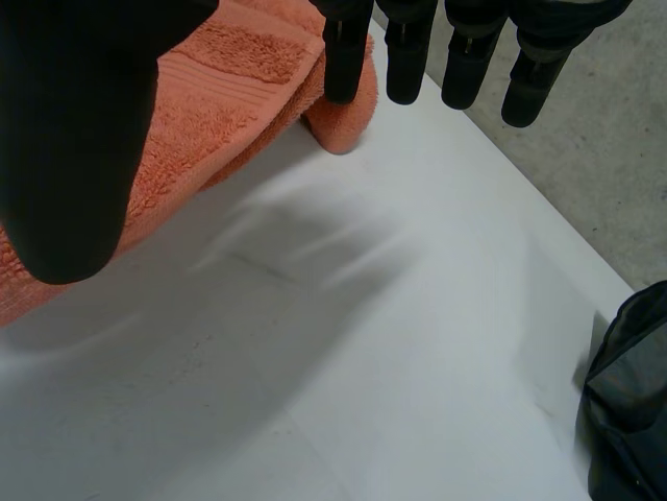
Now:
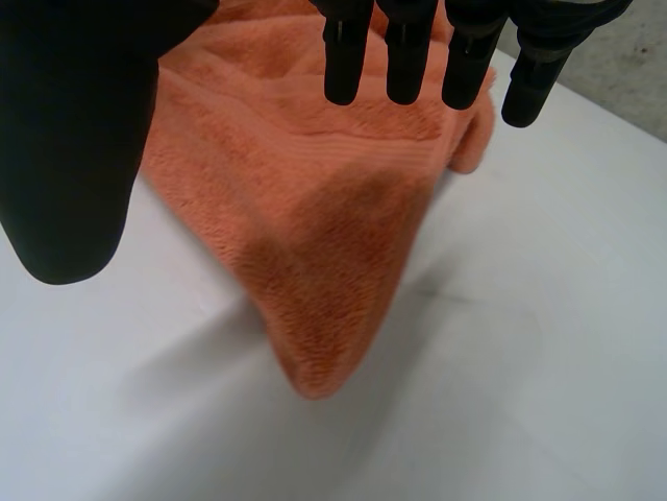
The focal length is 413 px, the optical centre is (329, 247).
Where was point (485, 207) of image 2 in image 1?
[343, 190]
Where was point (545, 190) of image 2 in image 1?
[413, 193]
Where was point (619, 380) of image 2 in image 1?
[426, 388]
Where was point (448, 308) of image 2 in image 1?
[258, 278]
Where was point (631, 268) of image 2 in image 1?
[472, 284]
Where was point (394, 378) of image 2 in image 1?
[151, 341]
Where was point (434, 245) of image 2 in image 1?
[268, 211]
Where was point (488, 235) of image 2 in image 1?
[335, 217]
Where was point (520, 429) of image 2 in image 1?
[294, 425]
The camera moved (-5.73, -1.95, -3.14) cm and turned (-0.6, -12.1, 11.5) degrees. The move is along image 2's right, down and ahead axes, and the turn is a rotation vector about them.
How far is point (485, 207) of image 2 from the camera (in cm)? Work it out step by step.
Same point in image 1: (343, 190)
Lens distortion: small
Corrected for the turn = (343, 190) rotated by (0.6, 12.1, -11.5) degrees = (419, 173)
Disparity in x = 419 − 485 = -66 px
Pixels from centre = 419 − 329 = 90 px
Depth = (focal length × move right − pixels from centre × move ahead) ÷ disparity = (413 × (-5.73) − 90 × (-3.14)) ÷ (-66) = (-2366.49 − (-282.6)) ÷ (-66) = -2083.89 ÷ (-66) = 31.6 cm
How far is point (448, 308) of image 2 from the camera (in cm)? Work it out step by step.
Same point in image 1: (258, 278)
Lens distortion: small
Corrected for the turn = (258, 278) rotated by (0.6, 12.1, -11.5) degrees = (352, 278)
Disparity in x = 352 − 448 = -96 px
Pixels from centre = 352 − 329 = 23 px
Depth = (focal length × move right − pixels from centre × move ahead) ÷ disparity = (413 × (-5.73) − 23 × (-3.14)) ÷ (-96) = (-2366.49 − (-72.22)) ÷ (-96) = -2294.27 ÷ (-96) = 23.9 cm
